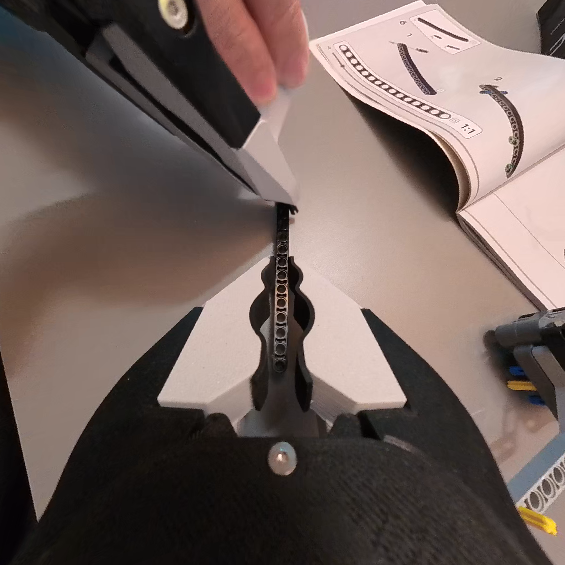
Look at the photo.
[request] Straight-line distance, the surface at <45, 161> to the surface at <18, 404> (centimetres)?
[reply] 15
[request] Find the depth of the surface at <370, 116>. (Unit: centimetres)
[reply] 19
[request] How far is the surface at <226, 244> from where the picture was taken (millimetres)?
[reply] 157
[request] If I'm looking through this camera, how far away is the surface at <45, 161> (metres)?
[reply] 0.17
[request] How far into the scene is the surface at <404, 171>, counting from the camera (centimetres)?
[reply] 18
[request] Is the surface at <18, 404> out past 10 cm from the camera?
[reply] Yes.
